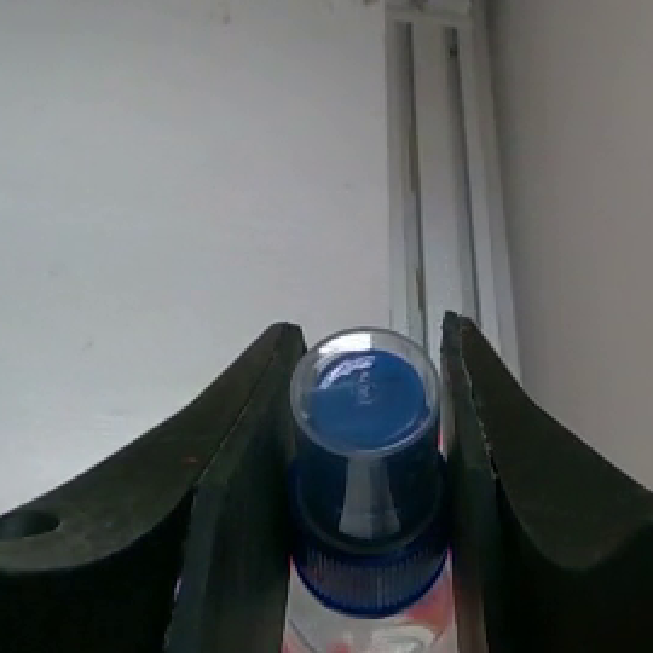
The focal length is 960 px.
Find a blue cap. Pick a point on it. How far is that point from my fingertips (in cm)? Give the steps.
Where the fingertips would meet: pixel (374, 343), depth ≈ 14.9 cm
Blue cap: pixel (368, 472), depth ≈ 10.7 cm
Ahead = object depth - fingertip depth = 10.7 - 14.9 = -4.2 cm
Right of the fingertips ≈ 0.1 cm
Down from the fingertips ≈ 0.9 cm
Distance = sqrt(ahead^2 + right^2 + down^2) = sqrt((-4.2)^2 + 0.1^2 + 0.9^2) = 4.3 cm
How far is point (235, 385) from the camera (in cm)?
11.3
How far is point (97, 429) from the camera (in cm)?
41.9
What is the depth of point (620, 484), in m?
0.085
